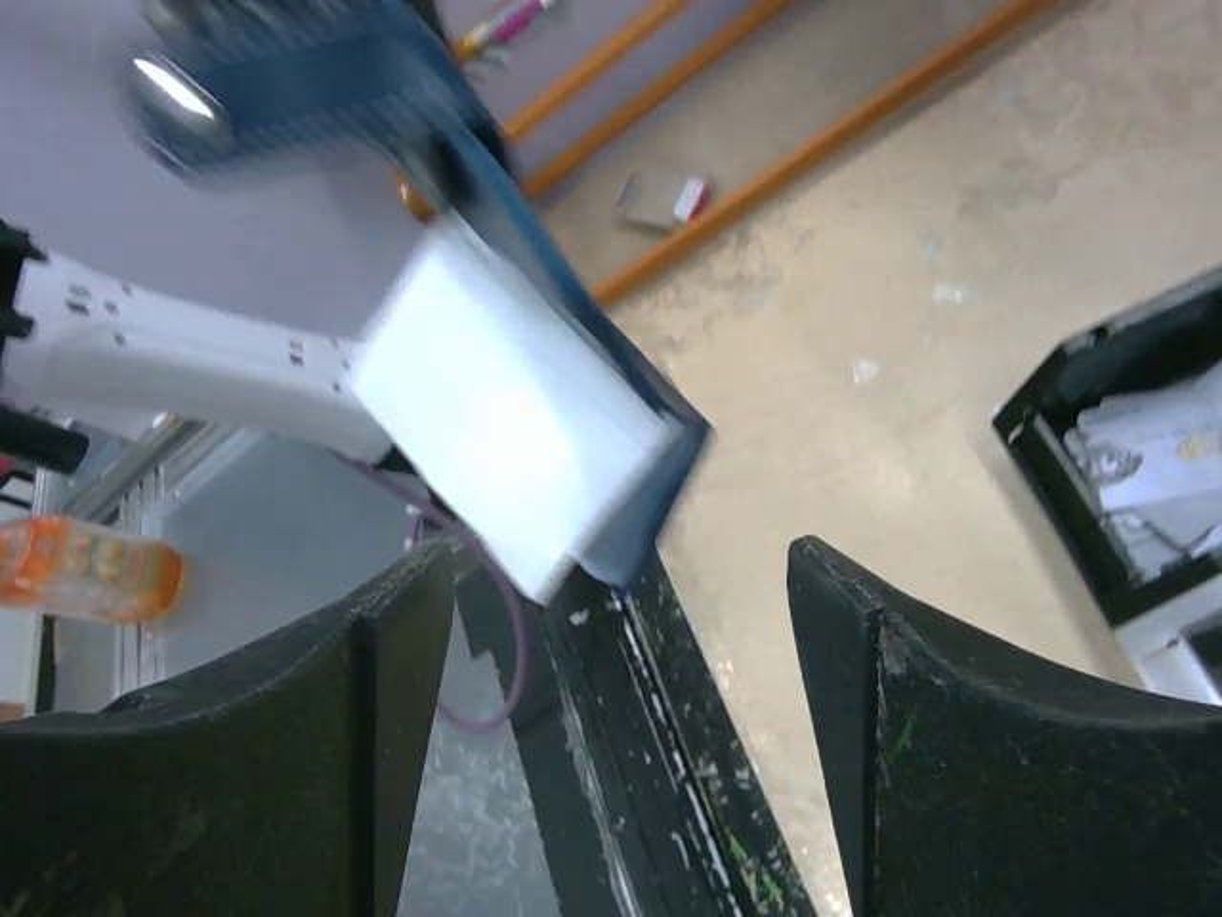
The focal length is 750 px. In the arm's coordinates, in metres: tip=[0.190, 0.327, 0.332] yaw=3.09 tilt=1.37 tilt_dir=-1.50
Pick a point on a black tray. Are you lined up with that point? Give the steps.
Black tray: at (1159, 342)
Where the gripper would land if it went straight down: (924, 716)
Error right in the picture ~ 0.143 m
Error up in the picture ~ 0.151 m
Picture right, in the arm's axes = (cos(yaw), sin(yaw)) = (cos(3.09), sin(3.09)) = (-0.999, 0.052)
Picture up, in the arm's axes = (-sin(yaw), cos(yaw)) = (-0.052, -0.999)
Move = error right * picture right + error up * picture up = 0.143 * (-0.999, 0.052) + 0.151 * (-0.052, -0.999) = (-0.151, -0.143) m
Target = tip + move = (0.190, 0.327) + (-0.151, -0.143) = (0.039, 0.184) m
Length of the move = sqrt((-0.151)**2 + (-0.143)**2) = 0.208 m
Lined up (within 0.02 m)? 0.208 >= 0.02, so no
